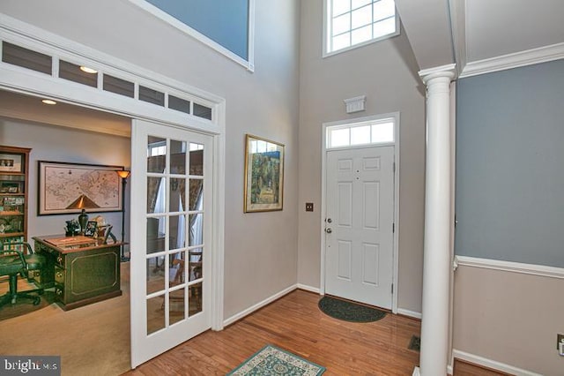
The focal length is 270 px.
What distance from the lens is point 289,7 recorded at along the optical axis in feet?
13.1

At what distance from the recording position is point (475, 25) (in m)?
1.86

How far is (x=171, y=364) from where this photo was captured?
7.54 ft

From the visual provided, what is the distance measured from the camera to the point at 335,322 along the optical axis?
10.2ft

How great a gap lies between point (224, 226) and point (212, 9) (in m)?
2.23

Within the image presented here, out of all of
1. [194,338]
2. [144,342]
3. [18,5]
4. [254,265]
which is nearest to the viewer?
[18,5]

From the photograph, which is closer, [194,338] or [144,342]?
[144,342]

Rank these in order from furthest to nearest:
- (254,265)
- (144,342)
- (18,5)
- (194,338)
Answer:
1. (254,265)
2. (194,338)
3. (144,342)
4. (18,5)

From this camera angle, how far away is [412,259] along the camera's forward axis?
3307 millimetres

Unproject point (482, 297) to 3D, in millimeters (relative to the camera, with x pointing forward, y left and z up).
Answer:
(2375, -1745, -948)

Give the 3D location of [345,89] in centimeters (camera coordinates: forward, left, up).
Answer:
(382, -89, 138)

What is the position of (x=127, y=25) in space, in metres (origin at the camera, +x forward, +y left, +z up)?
(2.09, 1.18, 1.24)

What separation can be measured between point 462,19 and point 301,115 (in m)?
2.62

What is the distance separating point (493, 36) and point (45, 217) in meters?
6.24

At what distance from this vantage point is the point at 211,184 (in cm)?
287

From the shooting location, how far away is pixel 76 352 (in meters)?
2.43

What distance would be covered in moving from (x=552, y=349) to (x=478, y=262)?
30.3 inches

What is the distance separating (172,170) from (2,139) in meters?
3.61

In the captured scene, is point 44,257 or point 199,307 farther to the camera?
point 44,257

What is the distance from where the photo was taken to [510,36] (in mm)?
1999

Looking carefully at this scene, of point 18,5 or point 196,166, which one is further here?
point 196,166

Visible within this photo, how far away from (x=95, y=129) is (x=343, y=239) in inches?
187

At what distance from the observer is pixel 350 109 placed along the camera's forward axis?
3.71 metres
